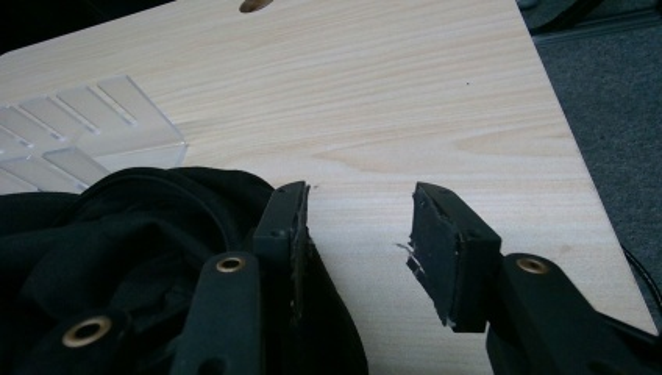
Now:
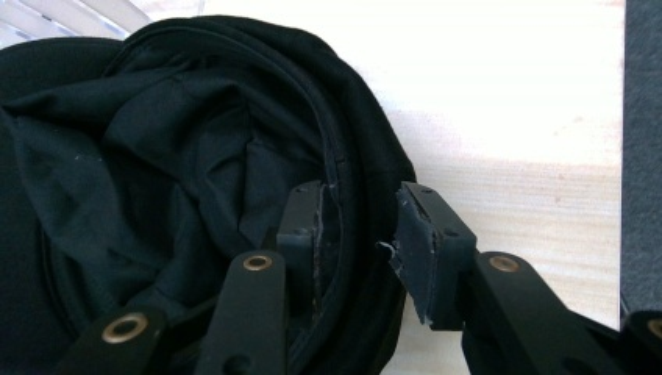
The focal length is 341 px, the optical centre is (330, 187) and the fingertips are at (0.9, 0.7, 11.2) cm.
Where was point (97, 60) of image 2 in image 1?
[46, 212]
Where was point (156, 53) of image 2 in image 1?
[109, 205]
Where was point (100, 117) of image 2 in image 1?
[24, 272]
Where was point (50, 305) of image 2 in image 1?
out of view
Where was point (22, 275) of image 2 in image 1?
out of view
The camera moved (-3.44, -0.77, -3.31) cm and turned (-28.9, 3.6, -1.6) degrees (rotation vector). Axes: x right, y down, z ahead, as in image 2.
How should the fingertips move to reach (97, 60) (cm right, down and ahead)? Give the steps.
Match in image 1: (46, 212)
Lens distortion: small
Without the rotation = (46, 212) rotated by (28.9, -3.6, 1.6) degrees = (-25, 16)
Parallax in x = -25 − 97 = -122 px
Pixels from centre = -25 − 330 = -355 px
Depth = (focal length × move right − pixels from centre × move ahead) ÷ parallax = (341 × (-3.44) − (-355) × (-3.31)) ÷ (-122) = (-1173.04 − 1175.05) ÷ (-122) = -2348.09 ÷ (-122) = 19.2 cm
Right of the camera ≈ -13.2 cm
Down from the camera ≈ -7.3 cm
From the fingertips = (right, down, depth) − fingertips = (-13.2, -7.3, 19.2) − (0.9, 0.7, 11.2) = (-14.1, -8.0, 8.0) cm
Between the fingers? no
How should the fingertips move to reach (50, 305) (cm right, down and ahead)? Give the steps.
Match in image 1: out of view, so can't triangulate
Depth by eye ≈ 18.5 cm
Right of the camera ≈ -15.4 cm
Down from the camera ≈ 6.5 cm
From the fingertips = (right, down, depth) − fingertips = (-15.4, 6.5, 18.5) − (0.9, 0.7, 11.2) = (-16.3, 5.8, 7.3) cm
Between the fingers? no
